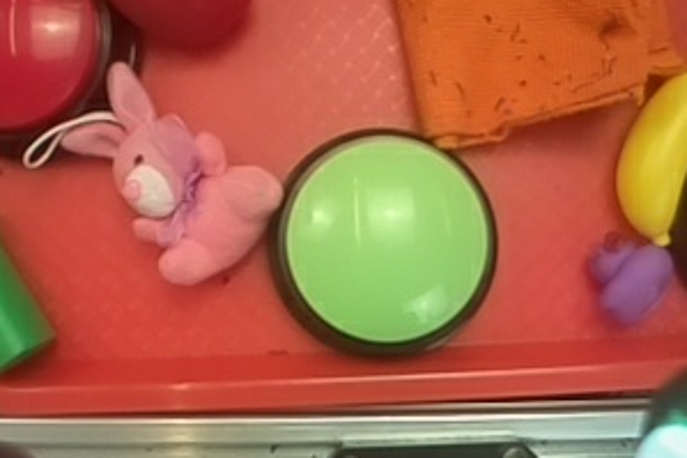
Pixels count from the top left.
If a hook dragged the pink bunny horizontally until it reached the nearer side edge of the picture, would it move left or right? left
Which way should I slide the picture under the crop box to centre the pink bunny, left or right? right
